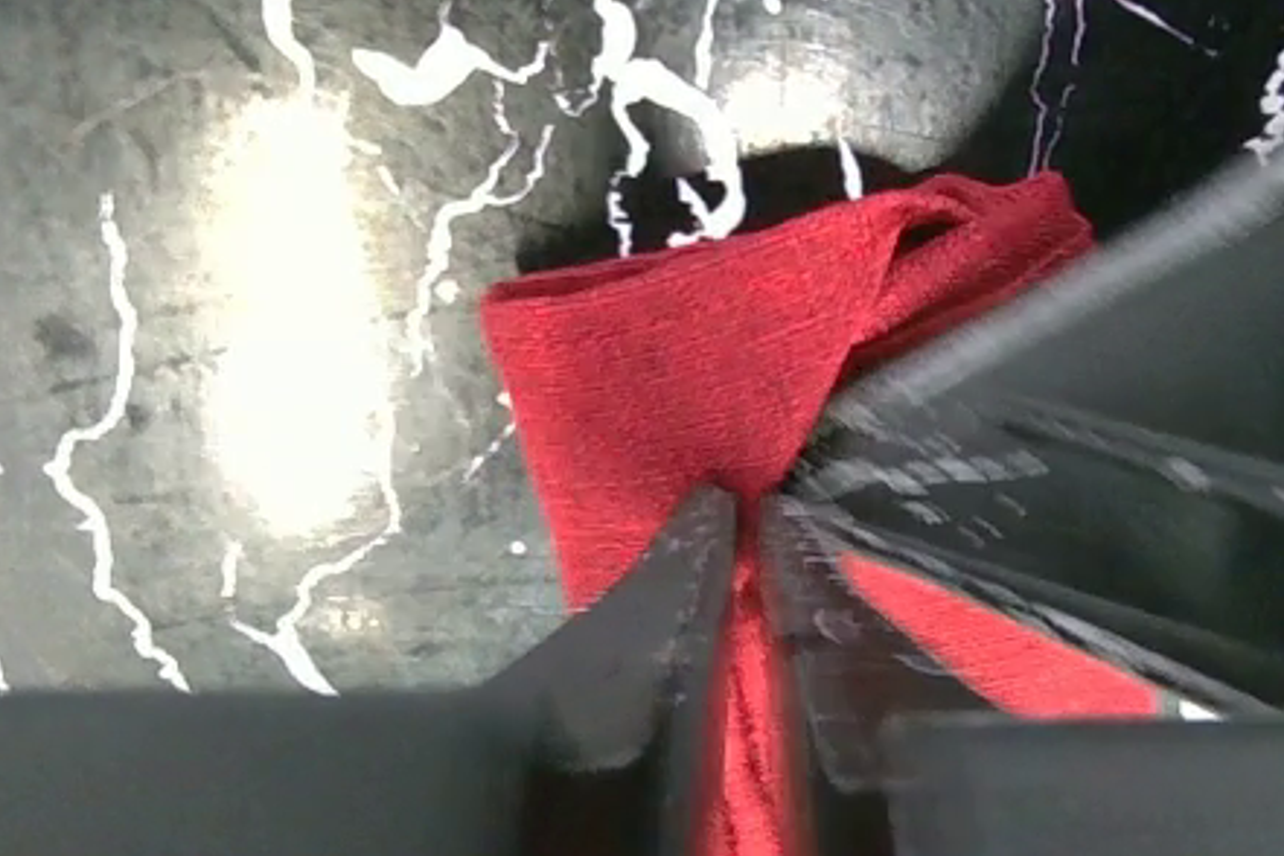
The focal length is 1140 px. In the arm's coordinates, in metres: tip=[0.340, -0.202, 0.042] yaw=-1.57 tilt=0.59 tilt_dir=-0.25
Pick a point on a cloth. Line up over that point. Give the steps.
Cloth: at (665, 377)
Spot straight below the gripper: (749, 521)
Gap right in the image ≈ -0.011 m
Gap up in the image ≈ 0.018 m
Image right, in the arm's axes = (cos(yaw), sin(yaw)) = (cos(-1.57), sin(-1.57)) = (0.001, -1.000)
Image up, in the arm's axes = (-sin(yaw), cos(yaw)) = (1.000, 0.001)
Move = gap right × image right + gap up × image up = -0.011 × (0.001, -1.000) + 0.018 × (1.000, 0.001) = (0.018, 0.011) m
Goal = tip + move = (0.340, -0.202) + (0.018, 0.011) = (0.358, -0.191) m
Length of the move = √(0.018² + 0.011²) = 0.021 m
Lined up before moving (within 0.02 m)? 0.021 ≥ 0.02, so no
